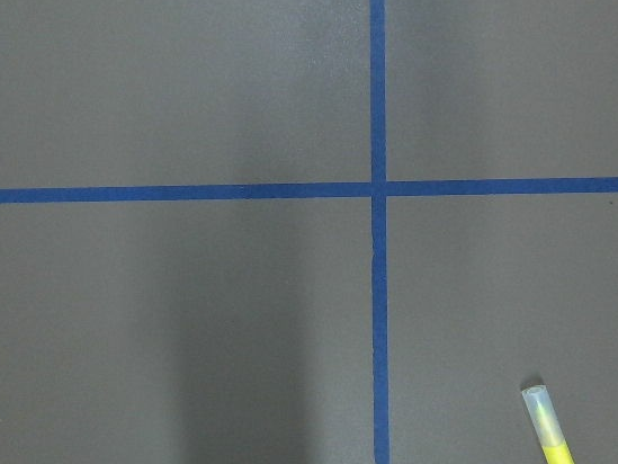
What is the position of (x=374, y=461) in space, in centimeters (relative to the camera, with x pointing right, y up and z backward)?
(4.4, -15.4, -34.6)

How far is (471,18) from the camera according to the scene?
0.351 metres

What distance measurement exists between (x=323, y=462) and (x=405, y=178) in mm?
200

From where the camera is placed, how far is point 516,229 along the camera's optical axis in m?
0.344

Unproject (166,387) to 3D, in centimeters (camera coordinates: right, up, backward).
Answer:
(-9.8, -10.7, -36.0)

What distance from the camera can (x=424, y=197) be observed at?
0.350m

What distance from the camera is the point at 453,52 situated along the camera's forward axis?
13.82 inches

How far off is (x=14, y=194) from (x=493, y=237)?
13.18 inches

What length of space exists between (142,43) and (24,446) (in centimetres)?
29.4

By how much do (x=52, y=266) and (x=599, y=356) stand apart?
1.239 feet

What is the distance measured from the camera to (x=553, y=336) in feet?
1.113

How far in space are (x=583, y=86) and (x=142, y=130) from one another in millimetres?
303

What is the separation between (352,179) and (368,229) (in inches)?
1.40

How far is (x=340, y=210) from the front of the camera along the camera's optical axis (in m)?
0.354

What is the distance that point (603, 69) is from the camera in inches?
13.47

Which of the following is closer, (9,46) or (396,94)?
(396,94)

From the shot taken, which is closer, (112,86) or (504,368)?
(504,368)

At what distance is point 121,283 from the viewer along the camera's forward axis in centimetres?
36.5

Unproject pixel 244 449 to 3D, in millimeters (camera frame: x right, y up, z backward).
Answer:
(-44, -148, -354)

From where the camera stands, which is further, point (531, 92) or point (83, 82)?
point (83, 82)

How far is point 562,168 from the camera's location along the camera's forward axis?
342mm
